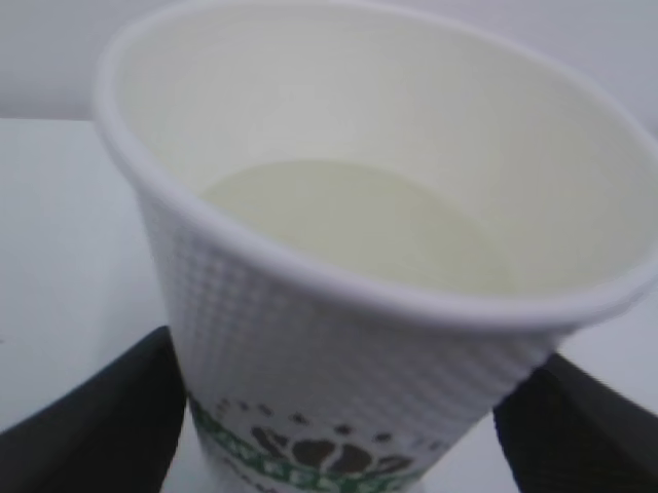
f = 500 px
Query: How far does pixel (529, 405) lie from the point of view of this shot?
Result: Approximately 10.0 cm.
Query: Say whether pixel (29, 28) sits closer to the lens than pixel (544, 115) does. True or false?
Result: False.
Query: How far from the camera would you say pixel (104, 209) is?
Result: Approximately 22.2 cm.
Query: I need the depth offset of pixel (516, 43) relative to pixel (93, 331), please.
Result: Approximately 14.5 cm.
Query: Tell me the distance from the viewpoint to pixel (634, 51).
Result: Approximately 34.0 cm.
Query: How far from pixel (516, 43) is pixel (634, 51)?
Result: Approximately 9.0 cm.
